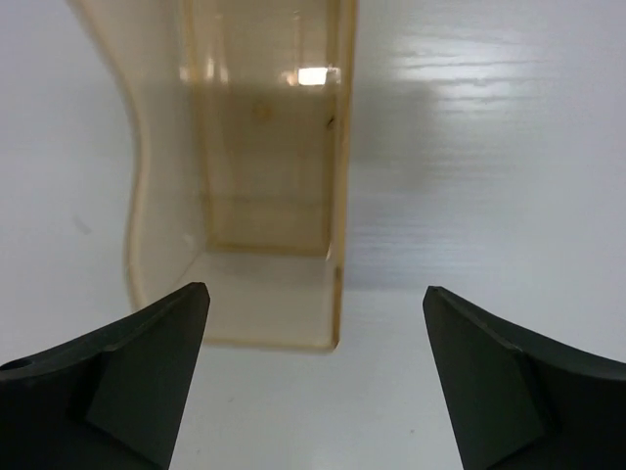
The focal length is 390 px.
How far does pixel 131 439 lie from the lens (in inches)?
3.52

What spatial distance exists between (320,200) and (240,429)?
0.606 feet

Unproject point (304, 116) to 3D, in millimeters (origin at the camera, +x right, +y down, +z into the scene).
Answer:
(-7, -55, 172)

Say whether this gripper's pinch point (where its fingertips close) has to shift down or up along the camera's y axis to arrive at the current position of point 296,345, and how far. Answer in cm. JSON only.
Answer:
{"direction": "down", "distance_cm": 4.2}

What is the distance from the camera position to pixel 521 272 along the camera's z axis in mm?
199

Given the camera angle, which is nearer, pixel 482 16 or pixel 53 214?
pixel 482 16

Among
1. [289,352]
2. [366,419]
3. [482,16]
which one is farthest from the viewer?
[366,419]

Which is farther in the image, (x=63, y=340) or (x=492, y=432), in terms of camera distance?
(x=63, y=340)

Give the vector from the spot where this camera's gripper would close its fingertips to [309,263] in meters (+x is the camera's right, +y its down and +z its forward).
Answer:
(-0.003, -0.009, 0.058)

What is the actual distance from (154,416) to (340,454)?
8.45 inches

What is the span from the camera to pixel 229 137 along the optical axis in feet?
0.588

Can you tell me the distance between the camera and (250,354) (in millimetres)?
240

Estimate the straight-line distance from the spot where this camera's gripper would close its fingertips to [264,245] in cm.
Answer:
6.3

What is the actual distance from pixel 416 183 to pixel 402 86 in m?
0.044

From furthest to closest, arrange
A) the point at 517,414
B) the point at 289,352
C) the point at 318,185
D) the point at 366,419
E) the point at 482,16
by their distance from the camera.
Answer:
the point at 366,419 → the point at 289,352 → the point at 318,185 → the point at 482,16 → the point at 517,414

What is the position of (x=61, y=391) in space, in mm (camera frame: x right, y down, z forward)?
(-45, 26, 66)

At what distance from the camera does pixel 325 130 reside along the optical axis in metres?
0.174

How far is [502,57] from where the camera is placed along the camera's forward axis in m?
0.156

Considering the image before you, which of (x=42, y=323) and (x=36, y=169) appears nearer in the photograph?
(x=36, y=169)

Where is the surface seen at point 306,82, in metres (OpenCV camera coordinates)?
(-0.006, -0.068, 0.166)

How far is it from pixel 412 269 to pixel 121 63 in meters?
0.169

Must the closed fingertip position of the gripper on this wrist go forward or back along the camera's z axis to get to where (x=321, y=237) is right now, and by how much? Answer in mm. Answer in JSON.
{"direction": "forward", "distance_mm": 50}

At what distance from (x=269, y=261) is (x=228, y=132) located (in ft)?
0.230

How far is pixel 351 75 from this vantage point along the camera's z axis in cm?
16.3

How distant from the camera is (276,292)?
21.7cm

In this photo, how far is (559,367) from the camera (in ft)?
0.230

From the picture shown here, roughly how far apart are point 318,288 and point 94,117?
0.140 metres
